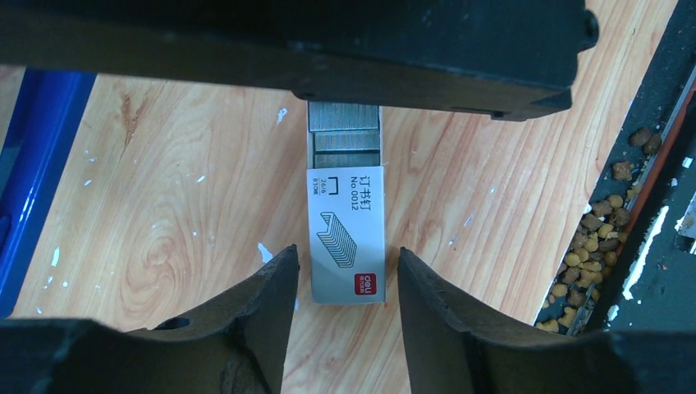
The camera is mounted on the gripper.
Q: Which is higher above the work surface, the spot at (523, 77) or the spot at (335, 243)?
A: It's the spot at (523, 77).
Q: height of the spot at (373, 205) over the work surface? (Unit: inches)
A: It's 0.7in up.
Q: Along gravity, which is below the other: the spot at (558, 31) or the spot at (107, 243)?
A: It's the spot at (107, 243).
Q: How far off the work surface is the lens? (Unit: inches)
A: It's 6.1in up.
